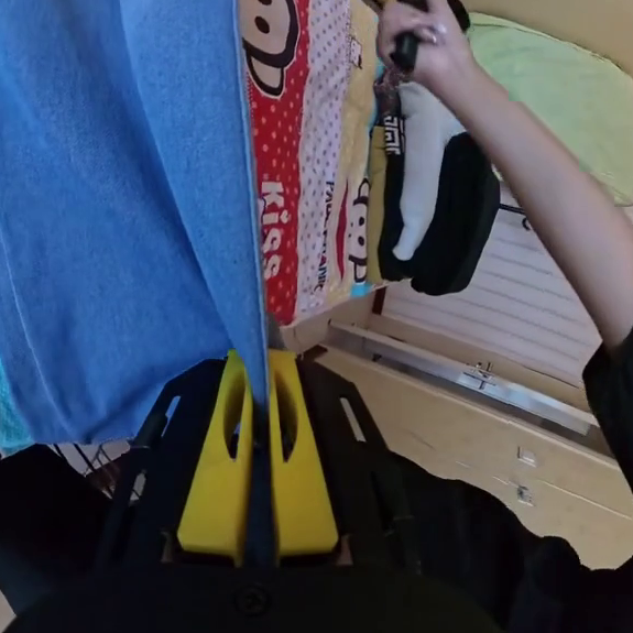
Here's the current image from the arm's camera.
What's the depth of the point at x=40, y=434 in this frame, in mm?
135 millimeters

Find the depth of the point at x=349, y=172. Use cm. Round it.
47 centimeters

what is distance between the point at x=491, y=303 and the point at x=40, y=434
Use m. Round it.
2.35 meters

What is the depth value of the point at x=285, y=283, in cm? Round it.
36 centimeters

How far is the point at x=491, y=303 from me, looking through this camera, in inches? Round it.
79 inches

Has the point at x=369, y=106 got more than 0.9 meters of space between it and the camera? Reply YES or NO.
NO

